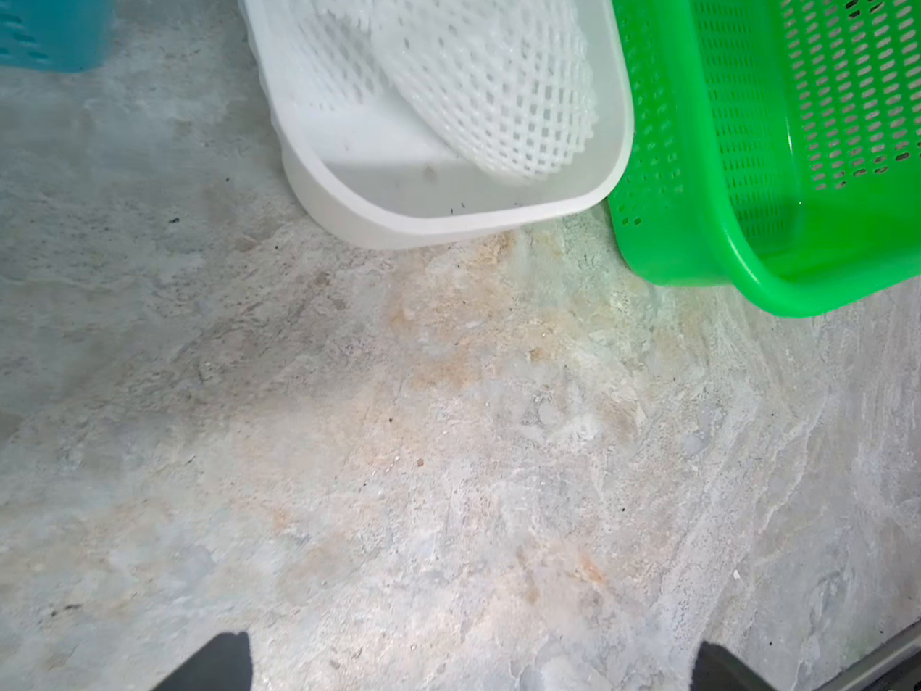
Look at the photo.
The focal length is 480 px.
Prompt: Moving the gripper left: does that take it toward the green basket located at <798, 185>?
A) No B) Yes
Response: A

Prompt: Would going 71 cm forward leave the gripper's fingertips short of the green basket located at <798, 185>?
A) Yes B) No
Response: B

